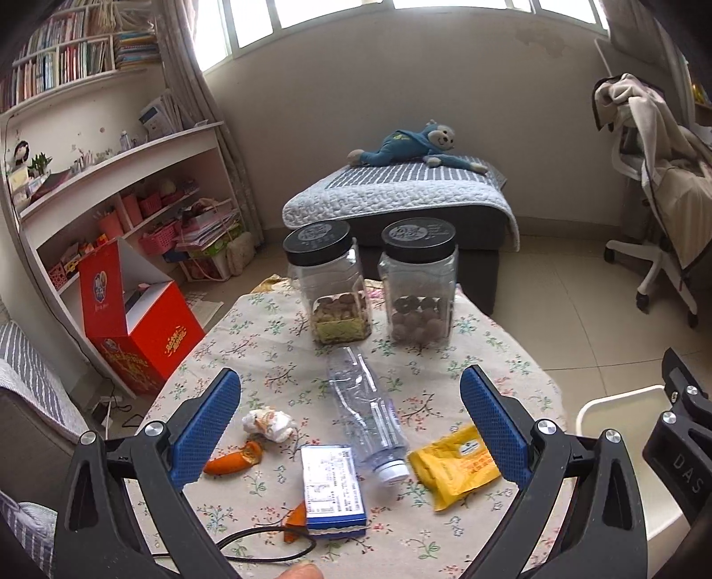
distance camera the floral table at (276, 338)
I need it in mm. approximately 453 millimetres
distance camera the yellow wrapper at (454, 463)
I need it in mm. approximately 232 millimetres
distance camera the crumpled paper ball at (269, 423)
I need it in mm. approximately 292 millimetres
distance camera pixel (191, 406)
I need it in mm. approximately 79 millimetres
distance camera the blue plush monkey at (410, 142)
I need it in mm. approximately 773 millimetres
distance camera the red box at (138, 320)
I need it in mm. approximately 577 millimetres
